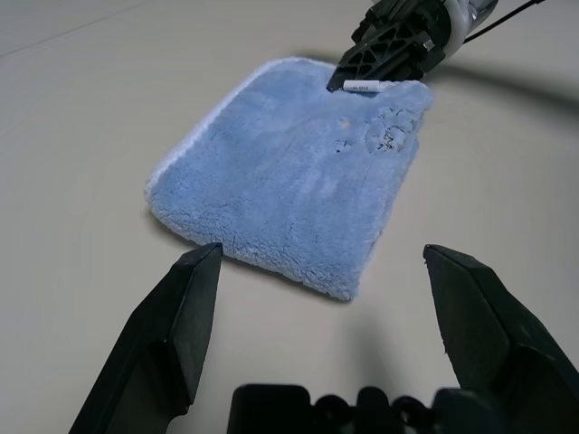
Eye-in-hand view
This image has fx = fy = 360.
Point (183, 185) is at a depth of 0.209 meters.
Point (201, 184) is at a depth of 0.210 meters.
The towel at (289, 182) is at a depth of 0.209 meters.
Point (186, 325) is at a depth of 0.090 meters.
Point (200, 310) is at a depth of 0.103 meters.
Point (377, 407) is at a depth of 0.066 meters.
